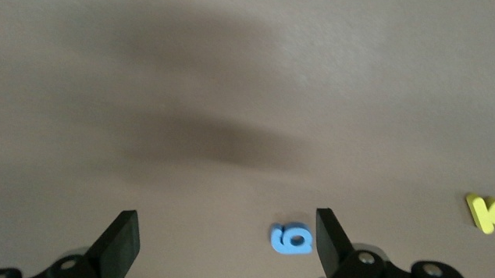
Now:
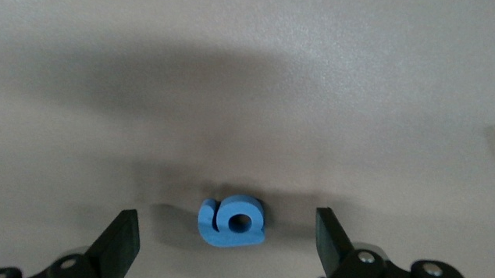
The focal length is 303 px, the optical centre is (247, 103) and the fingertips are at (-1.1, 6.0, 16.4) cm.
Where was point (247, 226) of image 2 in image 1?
[302, 242]
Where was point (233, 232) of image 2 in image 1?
[292, 245]
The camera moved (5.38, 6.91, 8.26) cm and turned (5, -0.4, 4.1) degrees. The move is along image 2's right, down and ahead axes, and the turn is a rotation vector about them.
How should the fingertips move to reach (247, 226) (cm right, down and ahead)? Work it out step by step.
Same point in image 1: (302, 242)
Lens distortion: small
With the camera's turn undone = (302, 242) rotated by (-5, 0.4, -4.1) degrees = (318, 271)
Shift in x = 318 - 247 = 71 px
Pixels from centre = 318 - 247 = 71 px
Depth = (focal length * move right - pixels from centre * move ahead) / shift = (303 * 5.38 - 71 * 8.26) / 71 = (1630.14 - 586.46) / 71 = 1043.68 / 71 = 14.7 cm
Right of the camera = (x - centre x) * depth / focal length = (247 - 247) * 14.7 / 303 = 0.0 cm
Down from the camera = (y - centre y) * depth / focal length = (226 - 103) * 14.7 / 303 = 6.0 cm
Offset = (right, down, depth) - fingertips = (0.0, 6.0, 14.7) - (-1.1, 6.0, 16.4) = (1.1, 0.0, -1.7) cm
Between the fingers? yes
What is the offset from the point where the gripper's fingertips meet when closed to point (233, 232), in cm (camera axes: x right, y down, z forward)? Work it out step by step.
Same point in image 1: (292, 245)
Lens distortion: small
With the camera's turn undone = (292, 245) rotated by (-5, 0.4, -4.1) degrees = (308, 275)
Shift in x = 308 - 233 = 75 px
Pixels from centre = 308 - 247 = 61 px
Depth = (focal length * move right - pixels from centre * move ahead) / shift = (303 * 5.38 - 61 * 8.26) / 75 = (1630.14 - 503.86) / 75 = 1126.28 / 75 = 15.0 cm
Right of the camera = (x - centre x) * depth / focal length = (233 - 247) * 15.0 / 303 = -0.7 cm
Down from the camera = (y - centre y) * depth / focal length = (232 - 103) * 15.0 / 303 = 6.4 cm
Offset = (right, down, depth) - fingertips = (-0.7, 6.4, 15.0) - (-1.1, 6.0, 16.4) = (0.4, 0.4, -1.4) cm
Between the fingers? yes
